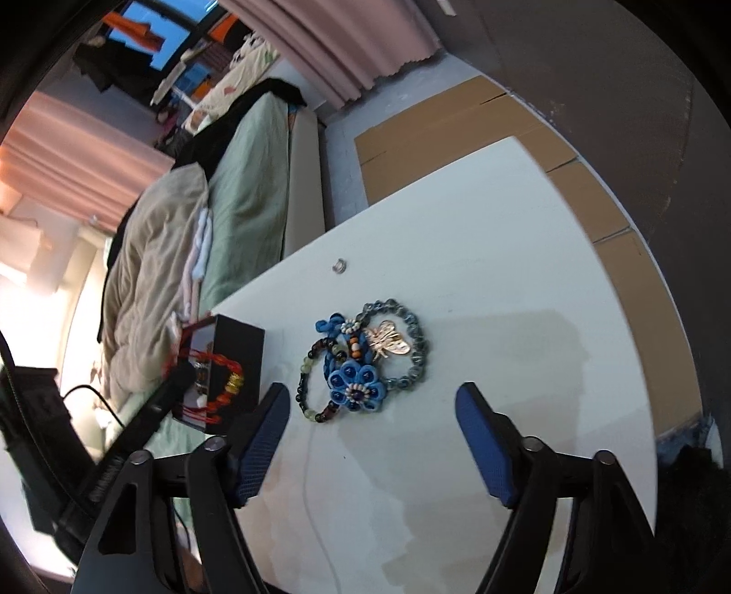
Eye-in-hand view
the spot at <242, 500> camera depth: 61 millimeters
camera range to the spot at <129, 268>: 589 millimeters
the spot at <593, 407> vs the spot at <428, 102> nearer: The spot at <593, 407>
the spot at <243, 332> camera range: 263 millimeters
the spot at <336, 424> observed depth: 203 millimeters
